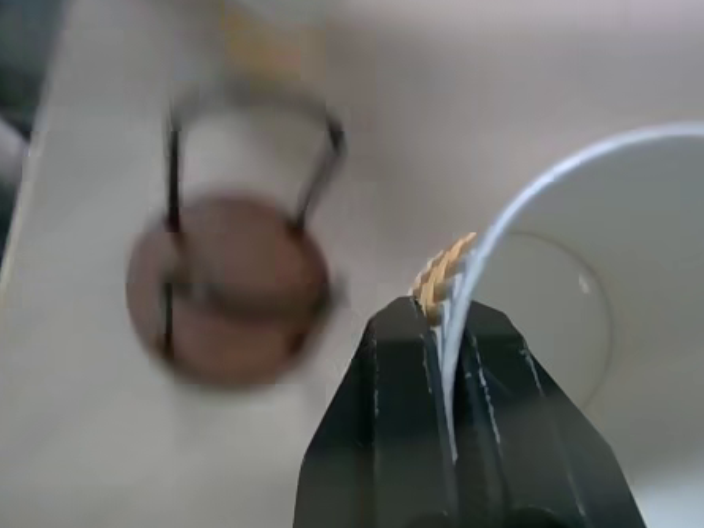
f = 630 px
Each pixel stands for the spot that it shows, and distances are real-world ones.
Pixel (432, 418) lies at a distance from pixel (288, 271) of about 284 millimetres.
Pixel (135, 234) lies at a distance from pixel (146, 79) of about 95 millimetres.
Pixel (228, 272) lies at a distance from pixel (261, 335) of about 38 millimetres.
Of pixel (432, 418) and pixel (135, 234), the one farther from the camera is pixel (135, 234).
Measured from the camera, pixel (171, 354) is 315 millimetres away.
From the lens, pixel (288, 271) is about 344 millimetres away.
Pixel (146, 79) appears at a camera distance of 359 millimetres.
